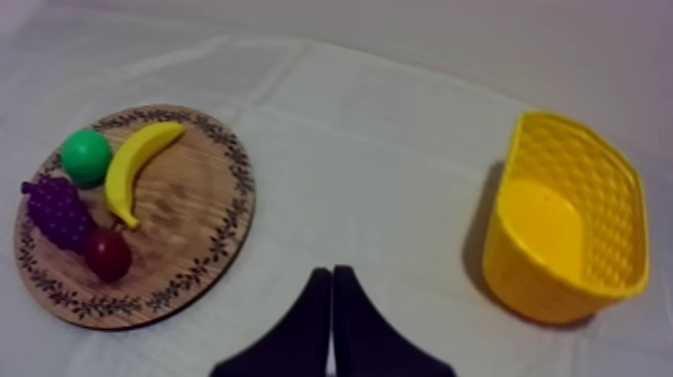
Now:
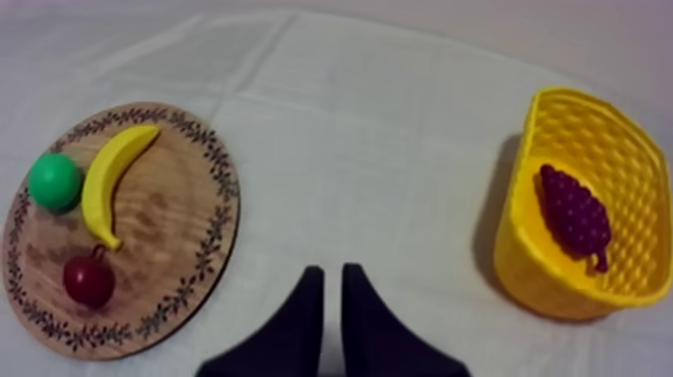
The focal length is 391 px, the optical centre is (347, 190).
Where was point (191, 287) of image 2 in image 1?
[205, 267]
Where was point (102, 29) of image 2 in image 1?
[130, 38]
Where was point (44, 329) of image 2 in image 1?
[51, 296]
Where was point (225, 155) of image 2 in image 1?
[244, 156]
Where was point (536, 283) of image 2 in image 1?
[521, 275]
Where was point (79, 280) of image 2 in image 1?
[100, 250]
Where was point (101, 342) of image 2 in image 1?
[109, 312]
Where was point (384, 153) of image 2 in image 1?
[386, 168]
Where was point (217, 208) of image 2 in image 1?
[234, 200]
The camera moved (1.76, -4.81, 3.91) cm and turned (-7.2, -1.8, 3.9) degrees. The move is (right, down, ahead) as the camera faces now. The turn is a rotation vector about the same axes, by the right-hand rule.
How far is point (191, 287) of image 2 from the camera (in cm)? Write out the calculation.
In image 1: (205, 267)
Lens distortion: too large to triangulate
Depth by eye ≈ 31.5 cm
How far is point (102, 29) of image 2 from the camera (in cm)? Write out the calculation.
In image 1: (130, 38)
Lens distortion: too large to triangulate
Depth by eye ≈ 51.4 cm
